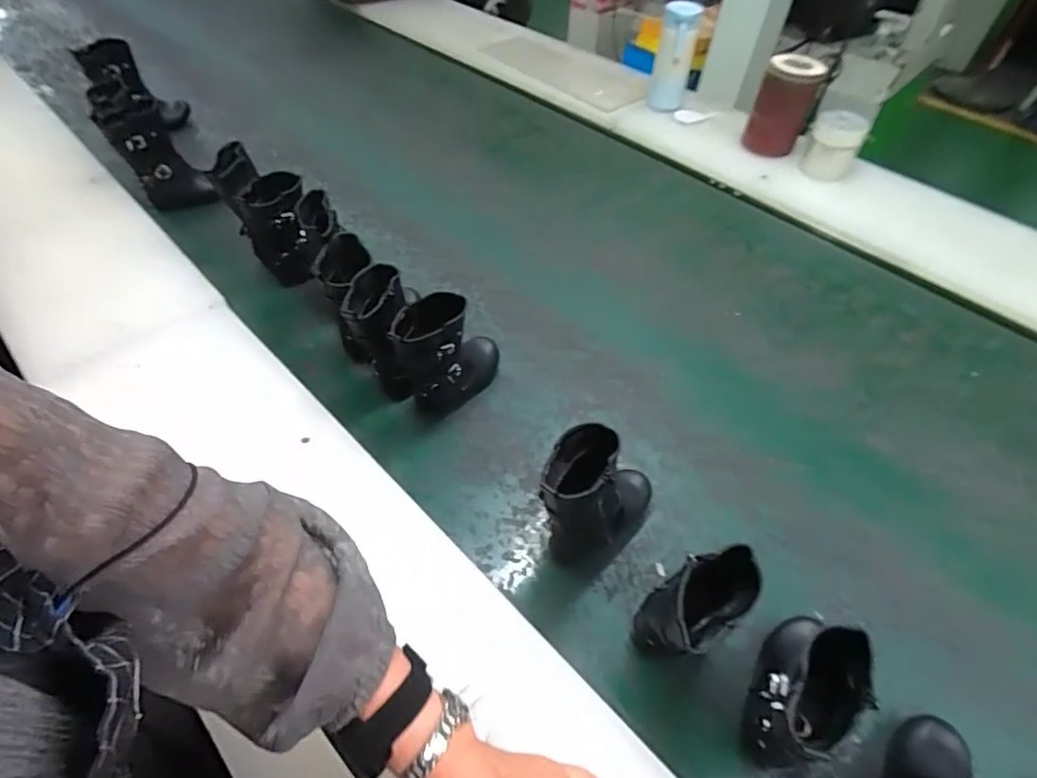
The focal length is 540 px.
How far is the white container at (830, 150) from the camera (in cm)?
99.0
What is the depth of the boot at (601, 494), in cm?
53.5
